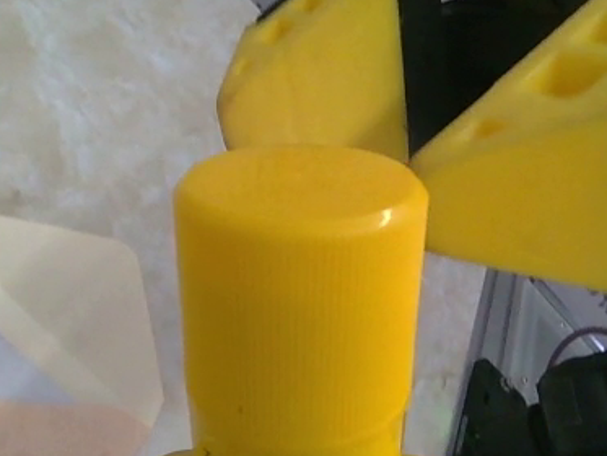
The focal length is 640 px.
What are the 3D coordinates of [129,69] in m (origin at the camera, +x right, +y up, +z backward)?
(-0.133, 0.121, -0.493)

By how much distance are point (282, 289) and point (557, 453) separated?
0.458 metres

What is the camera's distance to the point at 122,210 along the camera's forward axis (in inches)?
16.53

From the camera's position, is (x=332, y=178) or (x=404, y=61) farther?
(x=404, y=61)

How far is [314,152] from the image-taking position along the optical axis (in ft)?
0.236

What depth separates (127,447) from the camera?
339mm

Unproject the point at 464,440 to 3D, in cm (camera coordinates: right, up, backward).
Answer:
(13.4, -17.7, -52.7)

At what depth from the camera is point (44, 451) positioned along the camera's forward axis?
0.310 meters

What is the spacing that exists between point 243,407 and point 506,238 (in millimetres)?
56

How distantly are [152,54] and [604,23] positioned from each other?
1.513 ft

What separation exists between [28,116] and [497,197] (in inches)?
14.87

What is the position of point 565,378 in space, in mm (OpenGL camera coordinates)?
(192, -110, -465)

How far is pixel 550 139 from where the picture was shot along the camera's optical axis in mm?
91

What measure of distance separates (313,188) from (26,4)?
0.468 m

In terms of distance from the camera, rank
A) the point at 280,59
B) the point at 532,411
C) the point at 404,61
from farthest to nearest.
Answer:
the point at 532,411 > the point at 404,61 > the point at 280,59

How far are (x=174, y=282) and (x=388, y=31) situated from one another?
11.24 inches

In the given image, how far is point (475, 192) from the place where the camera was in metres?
0.098

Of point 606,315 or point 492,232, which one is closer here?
point 492,232

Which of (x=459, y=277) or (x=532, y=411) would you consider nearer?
(x=532, y=411)

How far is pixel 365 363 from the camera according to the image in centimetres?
6.0

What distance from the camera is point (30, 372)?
1.067 feet

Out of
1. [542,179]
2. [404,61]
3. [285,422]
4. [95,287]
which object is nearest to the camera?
[285,422]

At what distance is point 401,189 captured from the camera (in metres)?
0.062
